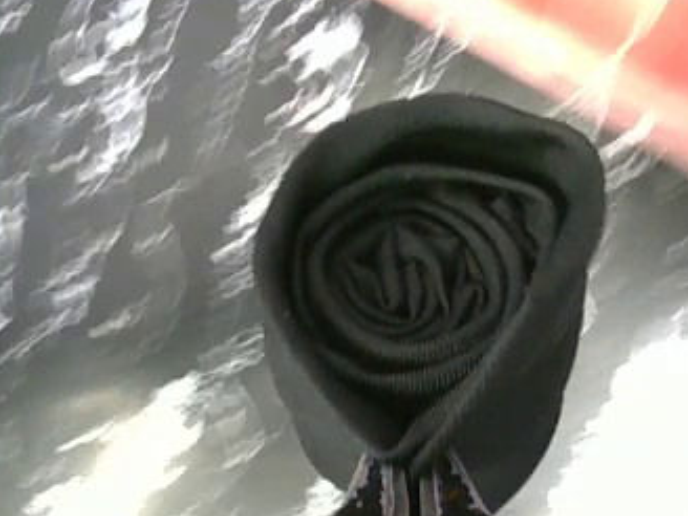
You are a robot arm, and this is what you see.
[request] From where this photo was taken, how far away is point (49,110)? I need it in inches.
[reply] 18.6 inches.
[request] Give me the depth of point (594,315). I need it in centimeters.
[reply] Depth: 30.8 centimeters.
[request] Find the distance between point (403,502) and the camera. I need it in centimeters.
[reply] 11.0 centimeters or so.
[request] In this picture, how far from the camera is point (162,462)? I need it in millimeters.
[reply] Approximately 446 millimeters.
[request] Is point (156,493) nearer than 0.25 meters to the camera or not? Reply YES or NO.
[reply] NO
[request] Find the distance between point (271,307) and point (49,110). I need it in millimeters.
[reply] They're about 378 millimeters apart.
